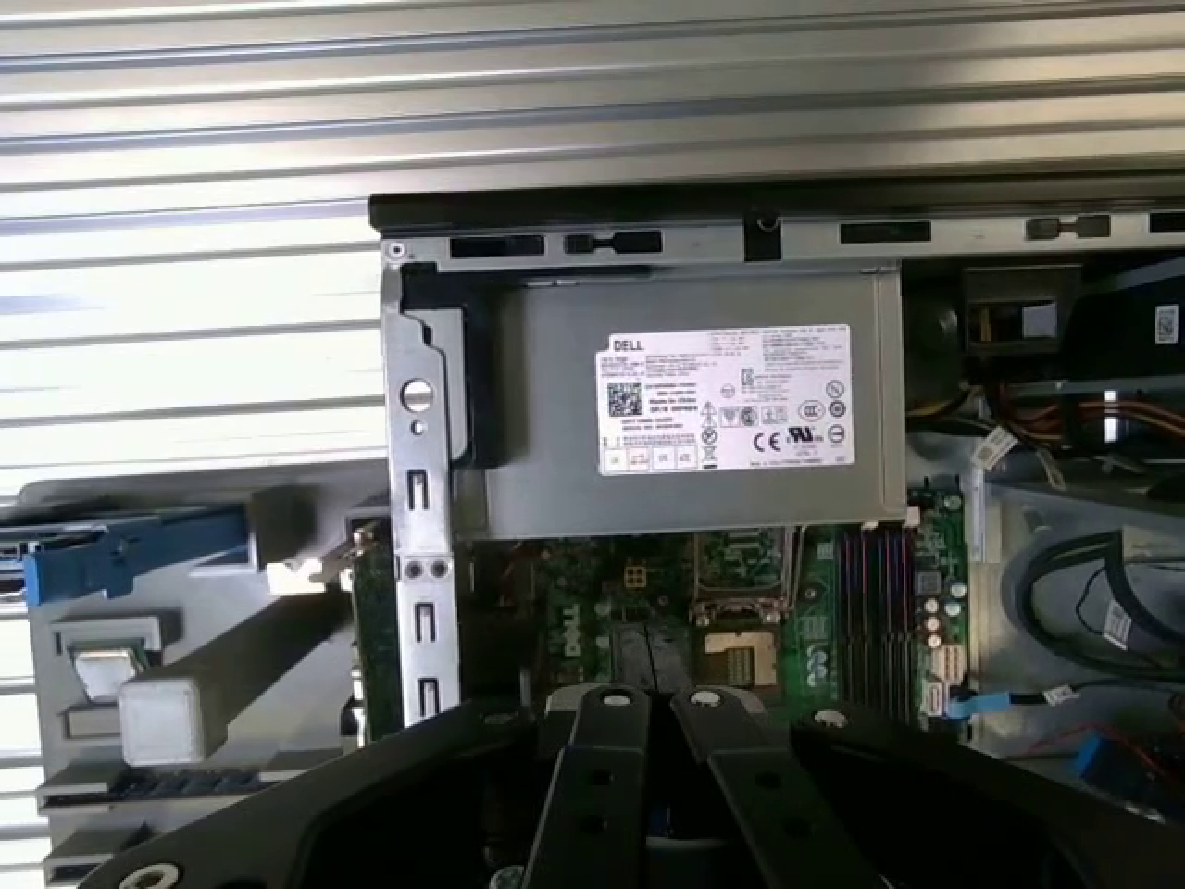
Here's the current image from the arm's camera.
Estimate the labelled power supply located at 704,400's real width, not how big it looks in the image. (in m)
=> ~0.081 m
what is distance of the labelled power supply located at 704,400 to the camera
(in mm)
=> ~223 mm
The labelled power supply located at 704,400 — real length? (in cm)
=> ~12.3 cm
